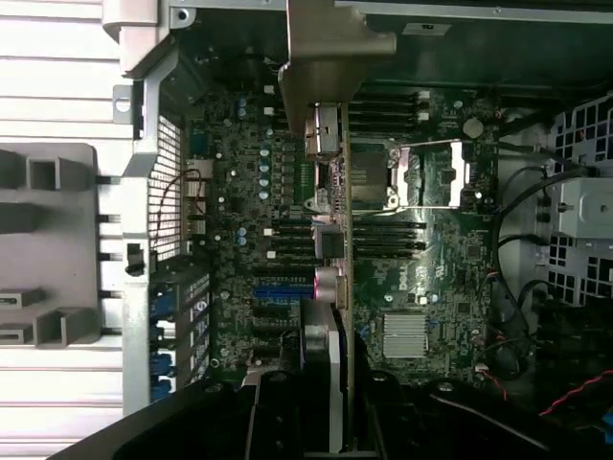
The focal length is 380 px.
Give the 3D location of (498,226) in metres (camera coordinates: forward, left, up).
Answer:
(0.372, -0.191, 0.008)

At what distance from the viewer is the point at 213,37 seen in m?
0.27

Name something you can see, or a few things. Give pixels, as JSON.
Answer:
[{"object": "graphics card", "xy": [326, 152]}]

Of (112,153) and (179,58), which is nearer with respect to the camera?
(179,58)

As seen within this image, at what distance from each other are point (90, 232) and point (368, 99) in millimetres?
312

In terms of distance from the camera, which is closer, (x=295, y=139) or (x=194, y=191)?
(x=194, y=191)

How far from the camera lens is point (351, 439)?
11.1 centimetres

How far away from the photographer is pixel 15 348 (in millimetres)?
394

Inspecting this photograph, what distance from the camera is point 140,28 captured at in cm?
22.0

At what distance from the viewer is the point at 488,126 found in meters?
0.38

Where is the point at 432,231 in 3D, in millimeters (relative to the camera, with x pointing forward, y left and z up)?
(378, -127, 3)

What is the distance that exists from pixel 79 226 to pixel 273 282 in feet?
0.68

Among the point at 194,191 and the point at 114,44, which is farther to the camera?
the point at 114,44

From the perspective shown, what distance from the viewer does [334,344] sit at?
4.47 inches

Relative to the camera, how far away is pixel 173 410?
88 mm

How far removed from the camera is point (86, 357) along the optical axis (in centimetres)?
39.7

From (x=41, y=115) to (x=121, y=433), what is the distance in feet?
1.37

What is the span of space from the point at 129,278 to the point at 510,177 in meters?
0.36
